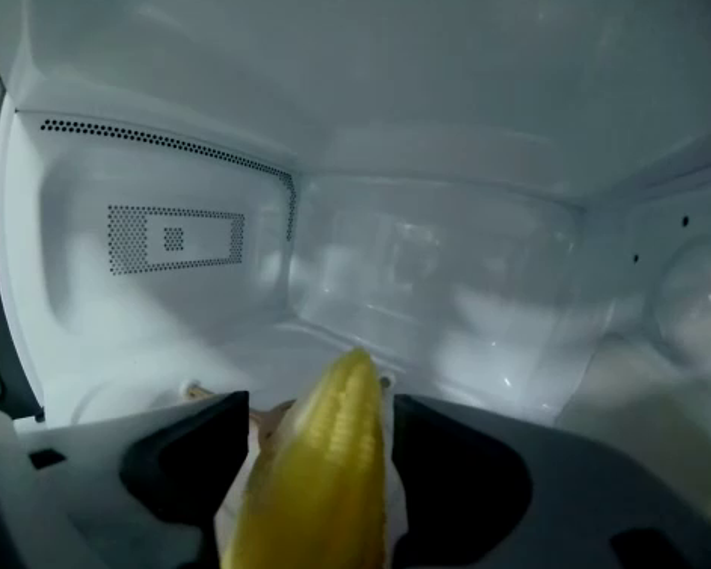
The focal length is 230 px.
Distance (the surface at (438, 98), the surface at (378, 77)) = 1.5 inches.
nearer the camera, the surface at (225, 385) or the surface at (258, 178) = The surface at (225, 385).
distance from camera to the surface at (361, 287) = 10.2 inches.
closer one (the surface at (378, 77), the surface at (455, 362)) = The surface at (378, 77).
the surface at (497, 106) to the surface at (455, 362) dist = 8.6 inches.
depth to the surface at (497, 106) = 4.2 inches.
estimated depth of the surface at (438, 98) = 4.5 inches.
